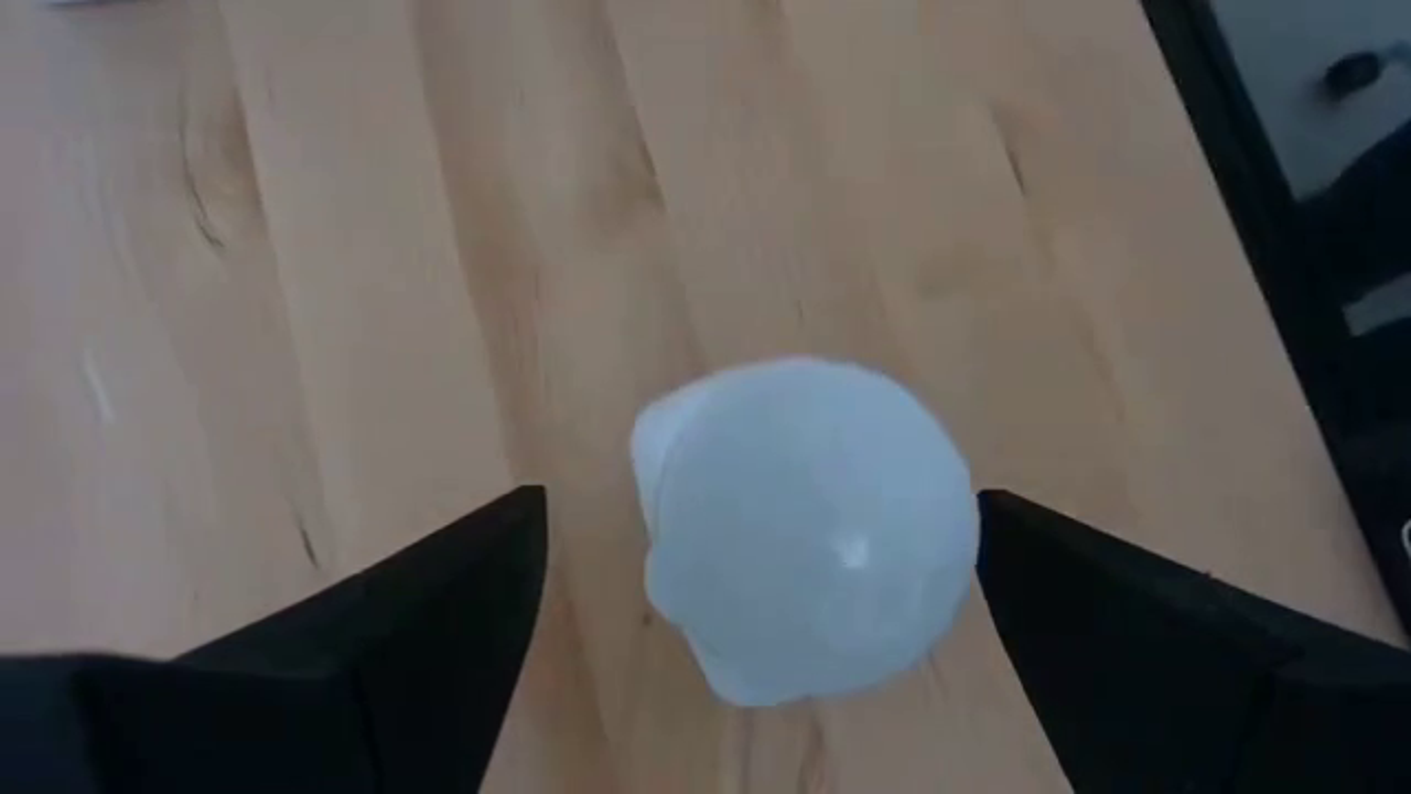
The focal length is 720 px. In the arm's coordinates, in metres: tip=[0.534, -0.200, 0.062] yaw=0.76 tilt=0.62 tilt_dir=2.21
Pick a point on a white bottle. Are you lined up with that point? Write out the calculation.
White bottle: pixel (805, 526)
Going straight down, the gripper lands at: (776, 528)
Error right in the picture ≈ 0.000 m
Error up in the picture ≈ -0.001 m
Picture right, in the arm's axes = (cos(yaw), sin(yaw)) = (cos(0.76), sin(0.76)) = (0.725, 0.689)
Picture up, in the arm's axes = (-sin(yaw), cos(yaw)) = (-0.689, 0.725)
Move = error right × picture right + error up × picture up = 0.000 × (0.725, 0.689) + (-0.001) × (-0.689, 0.725) = (0.001, -0.001) m
Target = tip + move = (0.534, -0.200) + (0.001, -0.001) = (0.535, -0.201) m
Distance to move = √(0.001² + (-0.001)²) = 0.001 m
Lined up (within 0.02 m)? 0.001 < 0.02, so yes
